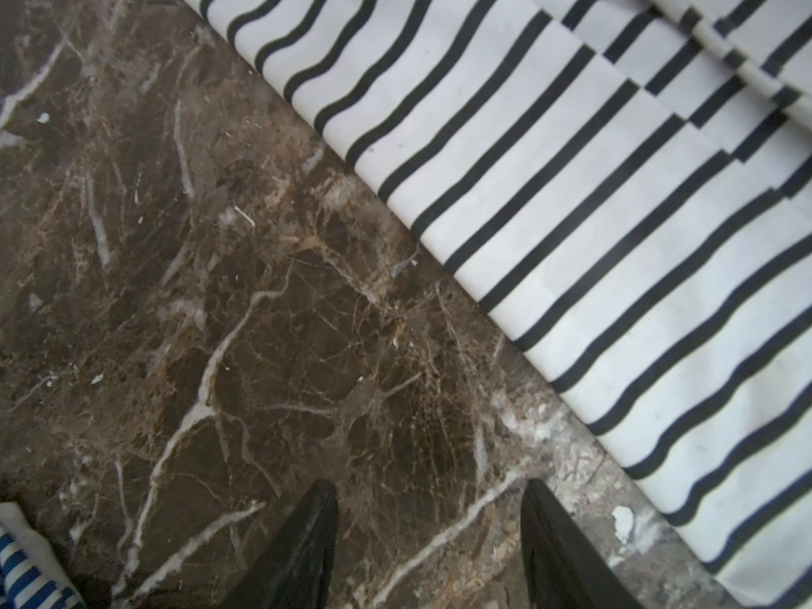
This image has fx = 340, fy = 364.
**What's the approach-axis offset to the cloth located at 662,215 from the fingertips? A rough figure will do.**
6 cm

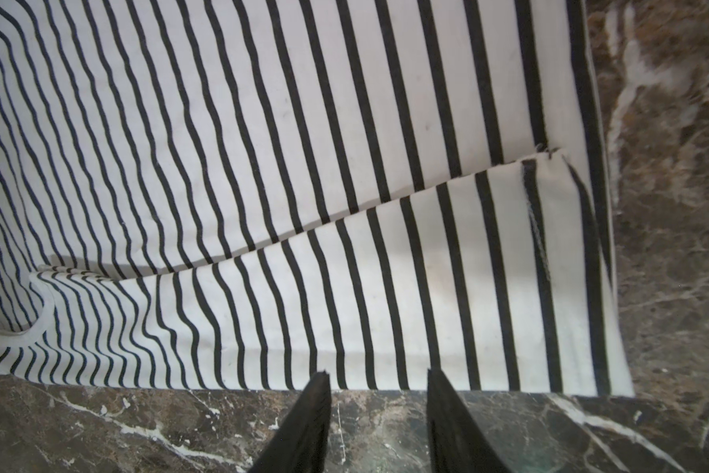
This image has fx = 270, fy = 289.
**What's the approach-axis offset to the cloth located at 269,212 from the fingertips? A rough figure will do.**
9 cm

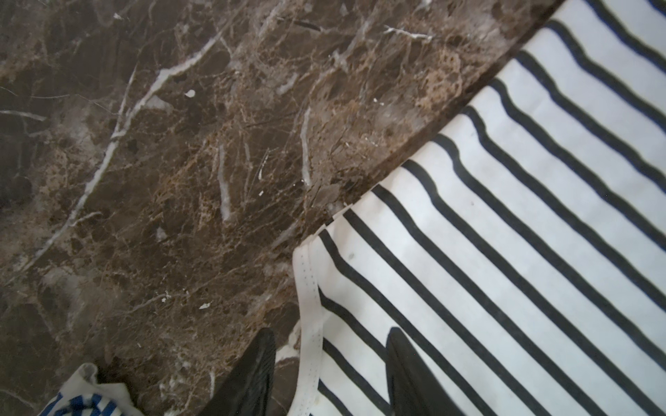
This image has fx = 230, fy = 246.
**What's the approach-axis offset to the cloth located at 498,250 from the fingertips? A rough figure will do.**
3 cm

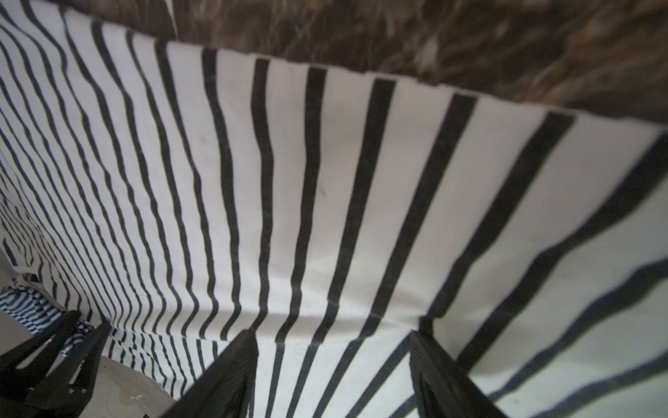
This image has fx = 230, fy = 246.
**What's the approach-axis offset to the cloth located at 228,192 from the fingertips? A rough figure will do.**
3 cm

